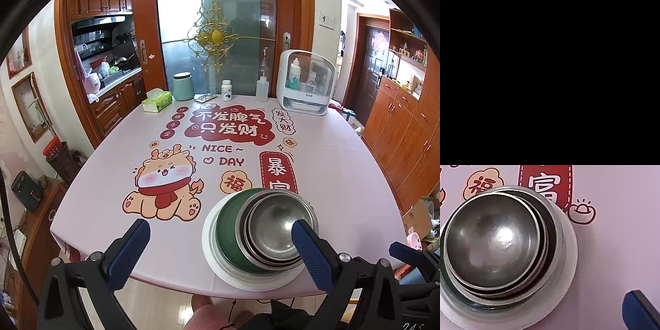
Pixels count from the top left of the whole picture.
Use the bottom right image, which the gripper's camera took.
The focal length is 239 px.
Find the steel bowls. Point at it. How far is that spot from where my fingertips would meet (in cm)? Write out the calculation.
Where the fingertips would meet: at (524, 287), depth ≈ 12.9 cm
Steel bowls: at (494, 246), depth ≈ 26.5 cm
Ahead = object depth - fingertip depth = 26.5 - 12.9 = 13.6 cm
Right of the fingertips ≈ -3.3 cm
Down from the fingertips ≈ -1.0 cm
Distance = √(ahead² + right² + down²) = √(13.6² + (-3.3)² + (-1.0)²) = 14.0 cm
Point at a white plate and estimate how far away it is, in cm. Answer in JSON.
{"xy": [556, 283], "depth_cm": 29.3}
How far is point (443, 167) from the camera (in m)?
0.505
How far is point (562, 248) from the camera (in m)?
0.316
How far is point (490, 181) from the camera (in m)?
0.443
